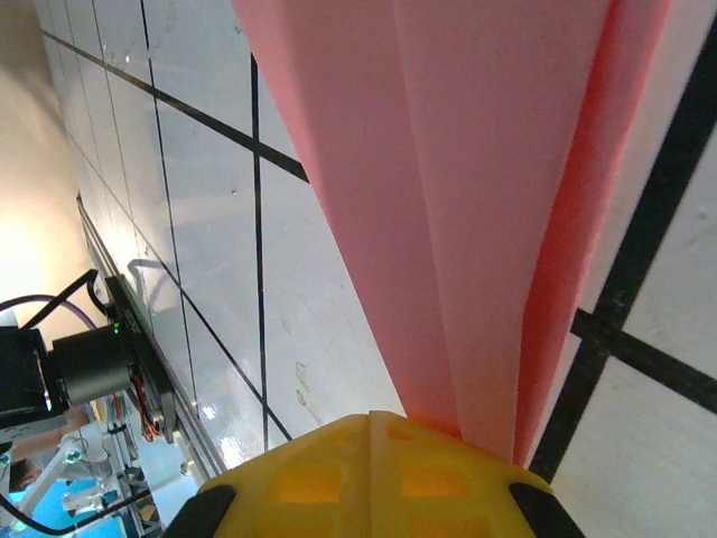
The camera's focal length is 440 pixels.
nearer item, the creased pink layers at column 471, row 202 vs the spot at column 168, row 337 = the creased pink layers at column 471, row 202
nearer item, the spot at column 242, row 377 vs the spot at column 560, row 418 = the spot at column 560, row 418
nearer item, the spot at column 482, row 406 vs the spot at column 210, row 229 = the spot at column 482, row 406
nearer item, the spot at column 247, row 266 vs the spot at column 515, row 79 = the spot at column 515, row 79
estimated 3D distance, the spot at column 515, row 79 to the creased pink layers at column 471, row 202 = 0.018 metres
true distance the spot at column 560, row 418 to the spot at column 242, row 377 = 0.149 metres
the spot at column 168, row 337 ↔ the spot at column 247, row 266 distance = 0.188 metres
